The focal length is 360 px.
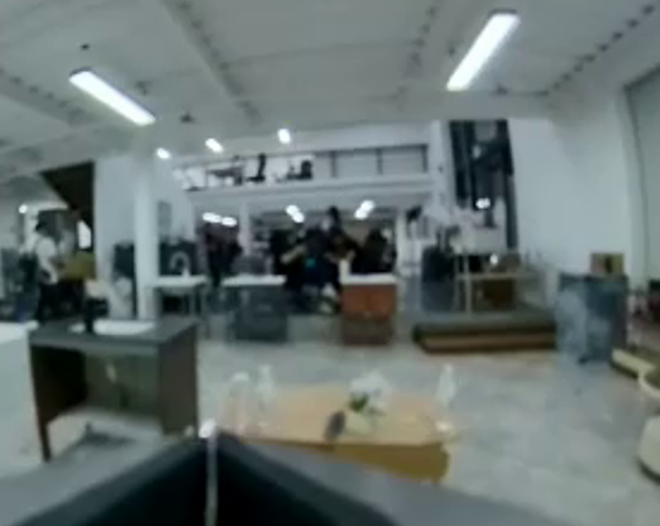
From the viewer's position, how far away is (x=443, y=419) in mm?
1360

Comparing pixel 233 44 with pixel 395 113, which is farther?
pixel 395 113

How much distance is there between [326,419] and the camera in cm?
138.4

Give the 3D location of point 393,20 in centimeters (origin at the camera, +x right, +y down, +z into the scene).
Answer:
(61.0, -192.2, 268.6)

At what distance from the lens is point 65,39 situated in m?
2.01

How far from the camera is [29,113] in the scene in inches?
118.66

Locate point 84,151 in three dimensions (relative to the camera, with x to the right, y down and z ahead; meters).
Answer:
(-3.423, -1.668, 4.206)

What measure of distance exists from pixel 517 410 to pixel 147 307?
4.26 meters

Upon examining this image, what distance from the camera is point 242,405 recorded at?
48.76 inches

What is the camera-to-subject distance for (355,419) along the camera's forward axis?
1.30m

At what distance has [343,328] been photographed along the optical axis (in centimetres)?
438.9

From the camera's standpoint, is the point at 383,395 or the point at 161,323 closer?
the point at 383,395

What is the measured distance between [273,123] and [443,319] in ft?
10.38

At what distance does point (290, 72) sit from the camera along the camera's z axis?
11.228 feet

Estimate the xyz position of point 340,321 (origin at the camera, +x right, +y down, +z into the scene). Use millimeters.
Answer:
(142, 707, 4443)

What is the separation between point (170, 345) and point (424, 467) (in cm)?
112.9

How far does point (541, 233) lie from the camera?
4965 millimetres

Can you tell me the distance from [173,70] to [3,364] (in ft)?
9.72

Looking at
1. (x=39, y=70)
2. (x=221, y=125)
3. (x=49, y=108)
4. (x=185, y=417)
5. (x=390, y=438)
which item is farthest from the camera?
(x=221, y=125)

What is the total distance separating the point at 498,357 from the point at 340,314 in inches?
72.26

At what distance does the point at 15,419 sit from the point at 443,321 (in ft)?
14.40

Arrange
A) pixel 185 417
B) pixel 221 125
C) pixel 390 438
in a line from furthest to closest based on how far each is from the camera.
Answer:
pixel 221 125 > pixel 185 417 > pixel 390 438
